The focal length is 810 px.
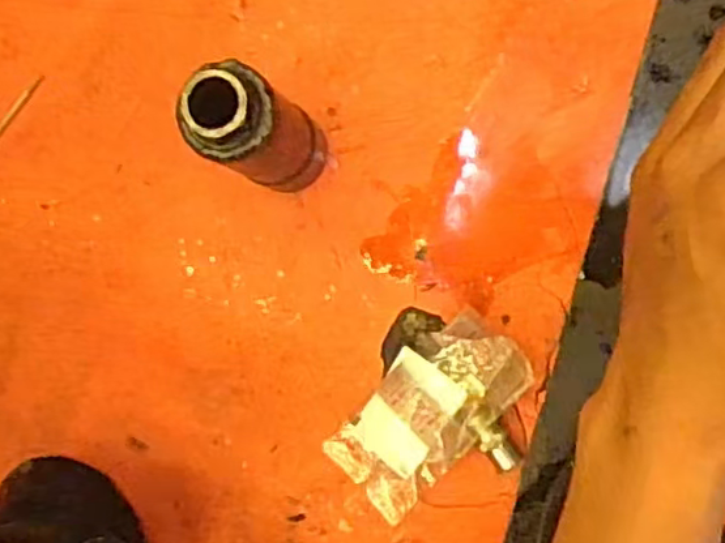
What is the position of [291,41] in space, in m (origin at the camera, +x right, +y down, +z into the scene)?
(-0.047, -0.153, 0.538)

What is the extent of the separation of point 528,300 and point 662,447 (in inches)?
10.95

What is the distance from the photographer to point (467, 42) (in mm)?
522

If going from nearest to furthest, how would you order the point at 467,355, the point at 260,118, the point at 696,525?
1. the point at 696,525
2. the point at 260,118
3. the point at 467,355

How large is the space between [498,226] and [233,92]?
8.14 inches

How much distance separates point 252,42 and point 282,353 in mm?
208

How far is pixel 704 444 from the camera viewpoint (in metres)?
0.235

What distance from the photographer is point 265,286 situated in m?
0.542

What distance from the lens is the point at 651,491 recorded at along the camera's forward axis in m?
0.242

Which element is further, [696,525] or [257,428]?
[257,428]

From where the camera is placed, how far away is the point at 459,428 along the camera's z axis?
1.637 feet

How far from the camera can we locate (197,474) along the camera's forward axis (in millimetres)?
545

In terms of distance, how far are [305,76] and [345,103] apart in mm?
33

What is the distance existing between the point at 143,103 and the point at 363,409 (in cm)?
25.5

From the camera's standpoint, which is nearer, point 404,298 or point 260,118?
point 260,118

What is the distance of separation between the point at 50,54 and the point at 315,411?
0.309m

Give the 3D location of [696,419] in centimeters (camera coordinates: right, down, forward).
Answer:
(9.8, 4.4, 23.4)

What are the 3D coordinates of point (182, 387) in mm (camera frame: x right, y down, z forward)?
(-123, 79, 555)

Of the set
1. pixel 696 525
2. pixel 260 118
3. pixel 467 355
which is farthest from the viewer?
pixel 467 355

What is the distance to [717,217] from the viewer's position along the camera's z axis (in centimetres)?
20.5

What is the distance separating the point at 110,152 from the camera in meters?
0.557

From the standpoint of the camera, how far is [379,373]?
523mm

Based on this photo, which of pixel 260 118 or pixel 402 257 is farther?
pixel 402 257
